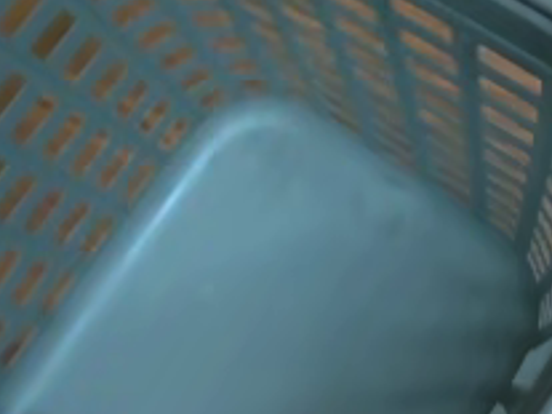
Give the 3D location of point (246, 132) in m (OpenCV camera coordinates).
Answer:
(-0.014, -0.044, 0.531)

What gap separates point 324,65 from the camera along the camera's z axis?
419 millimetres

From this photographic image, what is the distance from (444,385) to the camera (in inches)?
18.07

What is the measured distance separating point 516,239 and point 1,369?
0.941 ft

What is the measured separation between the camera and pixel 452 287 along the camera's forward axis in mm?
471

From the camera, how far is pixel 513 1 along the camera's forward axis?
0.23m

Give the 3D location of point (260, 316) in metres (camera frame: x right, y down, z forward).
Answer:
(-0.007, 0.062, 0.502)

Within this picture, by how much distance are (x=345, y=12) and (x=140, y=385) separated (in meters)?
0.27

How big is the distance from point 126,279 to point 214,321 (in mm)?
59

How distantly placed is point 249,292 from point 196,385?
59 millimetres

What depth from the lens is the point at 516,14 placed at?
0.24 meters

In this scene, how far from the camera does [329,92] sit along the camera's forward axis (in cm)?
45.9

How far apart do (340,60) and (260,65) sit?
0.09 metres

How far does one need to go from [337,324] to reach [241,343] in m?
0.06

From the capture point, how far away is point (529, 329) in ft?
1.47

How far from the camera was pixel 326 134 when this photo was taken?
0.51 m

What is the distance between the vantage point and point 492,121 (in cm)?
32.3

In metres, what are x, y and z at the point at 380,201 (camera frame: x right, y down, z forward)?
(0.061, -0.003, 0.497)
